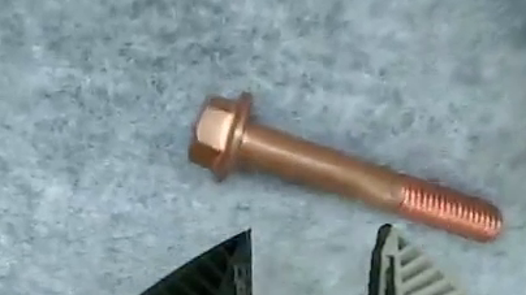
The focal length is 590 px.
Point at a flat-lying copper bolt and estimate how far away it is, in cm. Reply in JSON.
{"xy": [340, 168], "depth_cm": 13.0}
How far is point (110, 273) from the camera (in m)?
0.151
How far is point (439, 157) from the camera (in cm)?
13.7
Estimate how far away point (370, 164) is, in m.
0.133
